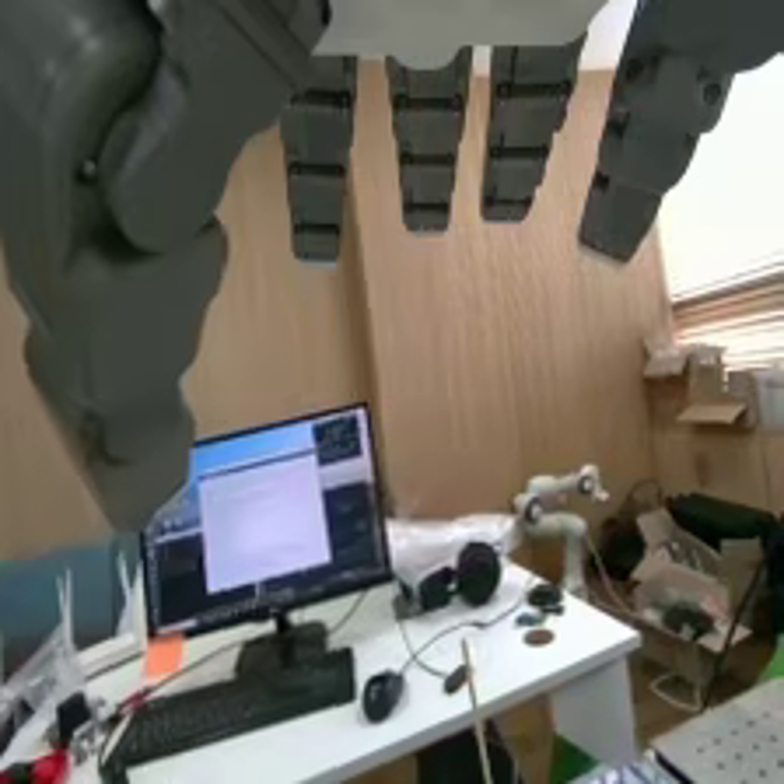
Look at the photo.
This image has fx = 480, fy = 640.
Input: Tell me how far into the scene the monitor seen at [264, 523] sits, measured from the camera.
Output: 1.085 m
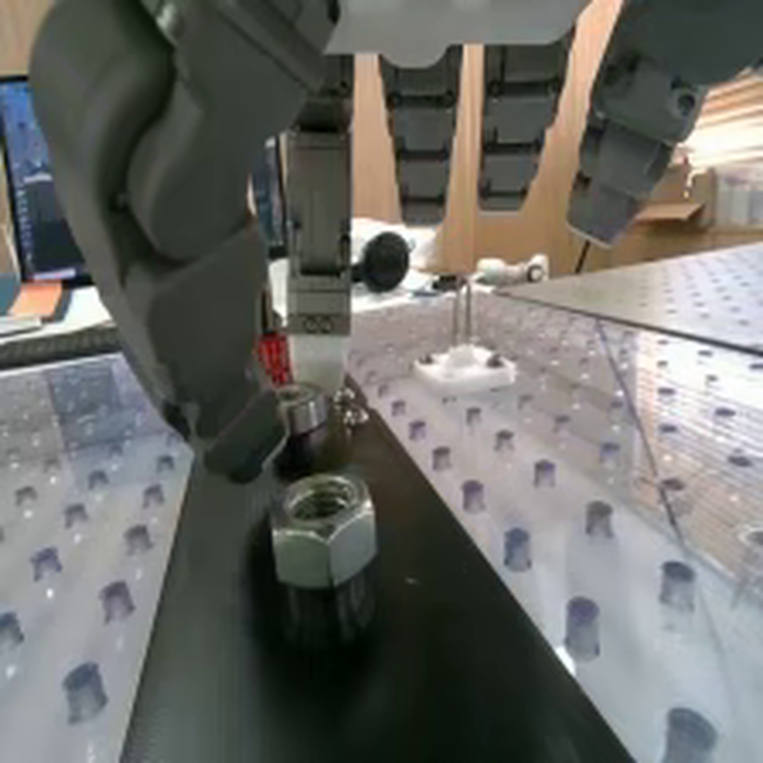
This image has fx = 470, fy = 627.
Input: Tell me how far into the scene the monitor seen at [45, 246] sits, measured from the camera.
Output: 0.936 m
